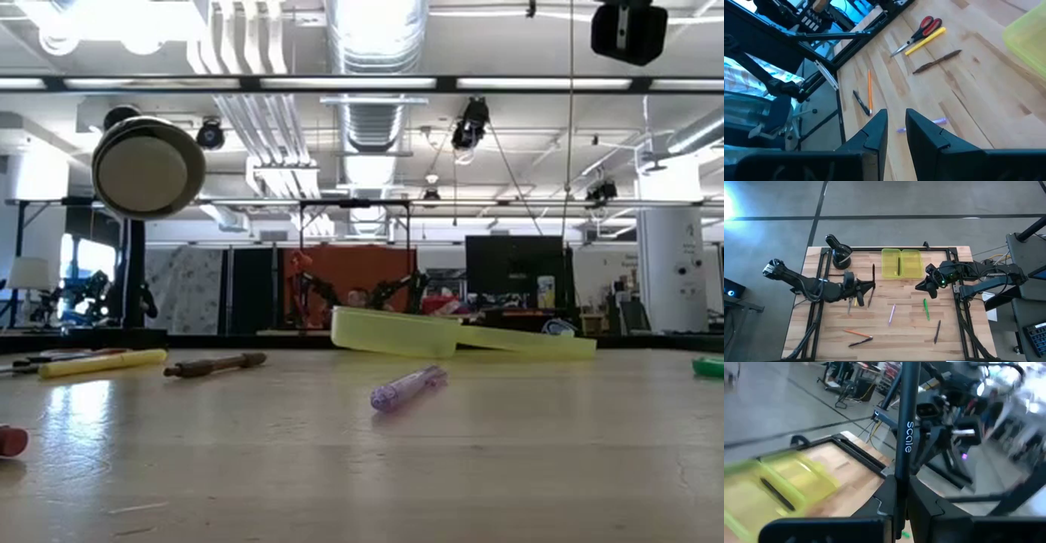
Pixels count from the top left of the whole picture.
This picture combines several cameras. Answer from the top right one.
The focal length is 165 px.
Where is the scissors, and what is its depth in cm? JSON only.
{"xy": [917, 34], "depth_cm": 52.0}
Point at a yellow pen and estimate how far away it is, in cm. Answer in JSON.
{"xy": [926, 41], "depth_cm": 49.0}
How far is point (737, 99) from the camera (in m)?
2.145
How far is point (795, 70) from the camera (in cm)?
327.7
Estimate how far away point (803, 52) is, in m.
0.647
